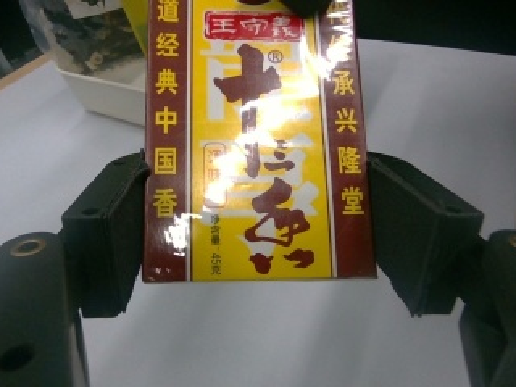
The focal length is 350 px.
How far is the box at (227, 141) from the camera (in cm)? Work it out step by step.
Physical size: about 5.5 cm
Edges: (145, 141), (365, 141)
Apparent size = 365 - 145 = 220 px
Distance = focal length * physical size / apparent size = 350 * 5.5 / 220 = 8.8 cm
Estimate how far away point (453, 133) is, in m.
0.267
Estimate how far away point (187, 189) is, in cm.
8.4
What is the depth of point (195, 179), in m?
0.084
